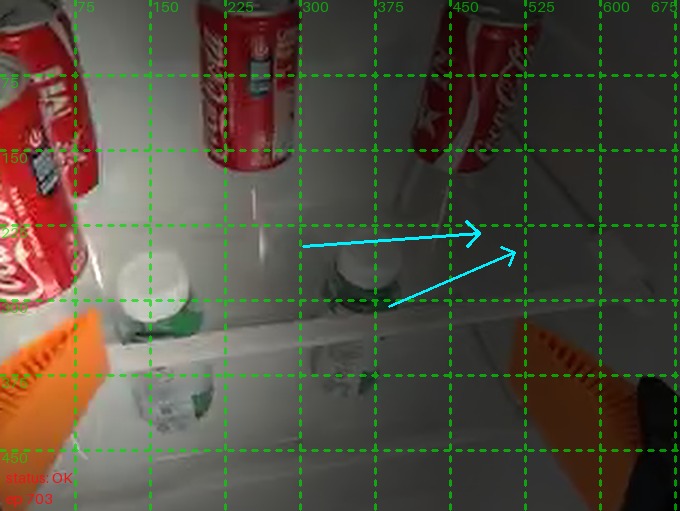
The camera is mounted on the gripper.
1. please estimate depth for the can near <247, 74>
approx. 26.4 cm
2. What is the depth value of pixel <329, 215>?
approx. 53.6 cm
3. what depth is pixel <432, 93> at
approx. 31.2 cm
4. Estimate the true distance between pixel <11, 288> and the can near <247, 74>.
approx. 15.3 cm
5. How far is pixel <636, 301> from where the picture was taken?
approx. 29.0 cm
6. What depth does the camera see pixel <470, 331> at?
approx. 46.2 cm
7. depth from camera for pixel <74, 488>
approx. 35.2 cm
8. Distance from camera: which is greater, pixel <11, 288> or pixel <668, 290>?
pixel <668, 290>
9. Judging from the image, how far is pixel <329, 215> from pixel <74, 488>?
approx. 32.1 cm
